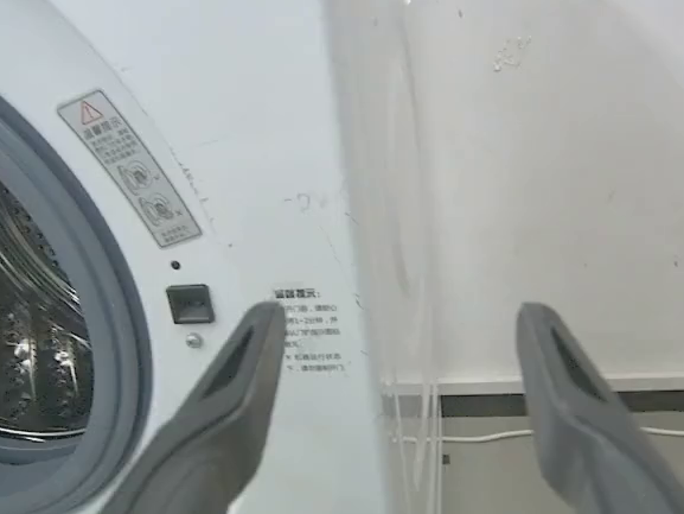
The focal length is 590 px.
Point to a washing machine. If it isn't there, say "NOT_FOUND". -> column 247, row 43
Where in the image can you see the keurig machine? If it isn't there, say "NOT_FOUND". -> NOT_FOUND
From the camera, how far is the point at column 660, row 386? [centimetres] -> 81.8
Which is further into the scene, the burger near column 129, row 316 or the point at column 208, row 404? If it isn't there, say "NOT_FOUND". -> NOT_FOUND
